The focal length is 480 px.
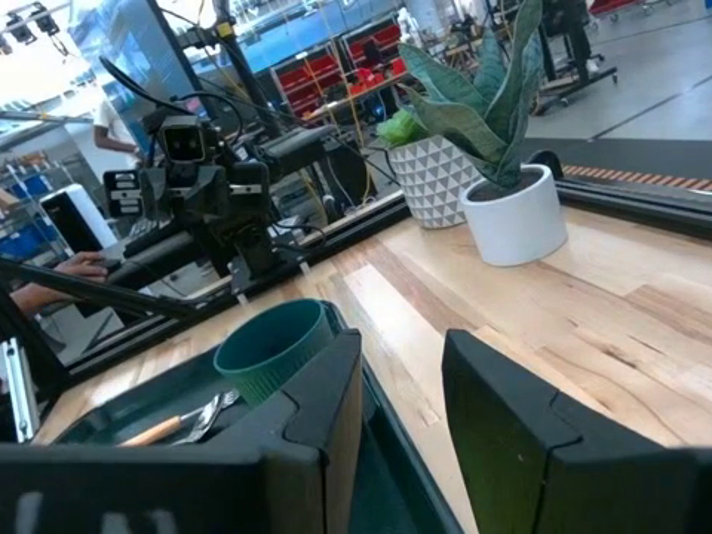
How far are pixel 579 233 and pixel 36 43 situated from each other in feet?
16.21

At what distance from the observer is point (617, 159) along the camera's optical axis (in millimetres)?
3160

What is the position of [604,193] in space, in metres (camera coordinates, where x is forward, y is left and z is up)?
(0.547, -0.284, 0.084)

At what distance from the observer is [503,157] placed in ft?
1.62

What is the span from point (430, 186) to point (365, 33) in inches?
153.58

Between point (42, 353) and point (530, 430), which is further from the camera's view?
point (42, 353)

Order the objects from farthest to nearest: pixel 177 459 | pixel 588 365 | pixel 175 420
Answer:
1. pixel 175 420
2. pixel 588 365
3. pixel 177 459

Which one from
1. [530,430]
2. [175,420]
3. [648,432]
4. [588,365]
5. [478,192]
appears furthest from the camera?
[478,192]

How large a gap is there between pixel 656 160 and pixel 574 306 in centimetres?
309.6

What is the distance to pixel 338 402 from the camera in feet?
0.23

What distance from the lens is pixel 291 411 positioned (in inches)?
2.63

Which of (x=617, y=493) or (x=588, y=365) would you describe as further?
(x=588, y=365)

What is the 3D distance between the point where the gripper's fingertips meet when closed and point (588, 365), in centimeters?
29.0

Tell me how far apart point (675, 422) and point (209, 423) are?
371 mm

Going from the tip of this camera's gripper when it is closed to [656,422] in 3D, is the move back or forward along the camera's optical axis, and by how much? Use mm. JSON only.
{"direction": "forward", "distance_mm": 175}

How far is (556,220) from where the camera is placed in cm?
50.9

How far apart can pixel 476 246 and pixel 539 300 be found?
165 millimetres

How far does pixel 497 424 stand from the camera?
2.80 inches

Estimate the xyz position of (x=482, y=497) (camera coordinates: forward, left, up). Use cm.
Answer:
(7.9, -2.1, -3.8)

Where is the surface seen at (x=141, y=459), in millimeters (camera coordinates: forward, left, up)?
(33, 15, -13)

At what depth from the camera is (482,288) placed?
1.652 ft

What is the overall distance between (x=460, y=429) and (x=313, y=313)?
281 millimetres

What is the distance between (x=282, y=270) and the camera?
30.03 inches

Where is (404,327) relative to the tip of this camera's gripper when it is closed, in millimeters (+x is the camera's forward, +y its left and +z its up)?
(390, -40, -44)

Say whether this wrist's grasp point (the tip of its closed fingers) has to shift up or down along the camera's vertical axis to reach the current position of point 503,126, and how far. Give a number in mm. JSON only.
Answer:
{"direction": "up", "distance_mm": 160}

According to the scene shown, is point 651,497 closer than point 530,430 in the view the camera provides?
Yes

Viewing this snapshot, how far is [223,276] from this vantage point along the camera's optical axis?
86.4cm
